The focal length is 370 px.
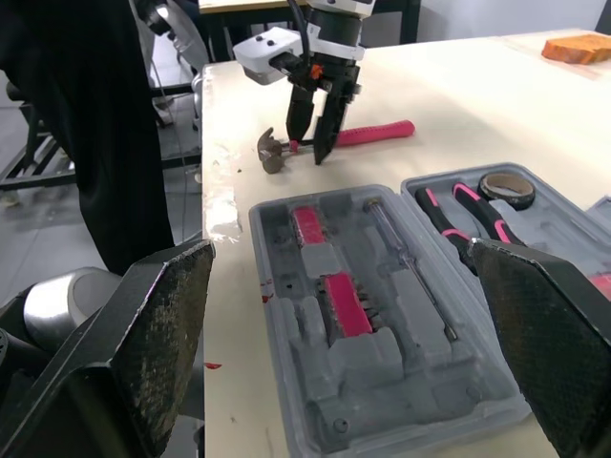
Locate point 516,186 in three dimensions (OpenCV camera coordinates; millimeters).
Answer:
(172, -34, 309)

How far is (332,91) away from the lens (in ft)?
1.102

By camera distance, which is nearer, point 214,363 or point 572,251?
point 214,363

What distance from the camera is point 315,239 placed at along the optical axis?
27.0cm

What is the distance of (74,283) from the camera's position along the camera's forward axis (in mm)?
346

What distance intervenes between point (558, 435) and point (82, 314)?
0.368 meters

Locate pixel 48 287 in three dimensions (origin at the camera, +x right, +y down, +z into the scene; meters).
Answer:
(-0.248, 0.057, 0.349)

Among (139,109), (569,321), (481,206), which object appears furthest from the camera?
(139,109)

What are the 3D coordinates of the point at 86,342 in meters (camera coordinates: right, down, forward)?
(-0.035, 0.018, 0.059)

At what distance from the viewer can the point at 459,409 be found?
0.181 metres

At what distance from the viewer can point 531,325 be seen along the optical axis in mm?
74

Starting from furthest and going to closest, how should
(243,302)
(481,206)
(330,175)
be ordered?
(330,175), (481,206), (243,302)

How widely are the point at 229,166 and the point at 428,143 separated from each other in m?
0.214

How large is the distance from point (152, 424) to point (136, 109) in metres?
0.880

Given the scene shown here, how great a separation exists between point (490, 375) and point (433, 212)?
0.422ft

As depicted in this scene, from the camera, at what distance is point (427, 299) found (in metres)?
0.226

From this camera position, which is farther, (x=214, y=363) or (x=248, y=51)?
(x=248, y=51)

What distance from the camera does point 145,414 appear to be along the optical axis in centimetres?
6.2

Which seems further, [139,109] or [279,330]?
[139,109]

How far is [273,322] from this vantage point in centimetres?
21.6

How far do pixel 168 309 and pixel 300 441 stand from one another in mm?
128

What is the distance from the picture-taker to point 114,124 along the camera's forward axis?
79.7 centimetres

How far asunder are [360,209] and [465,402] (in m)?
0.163
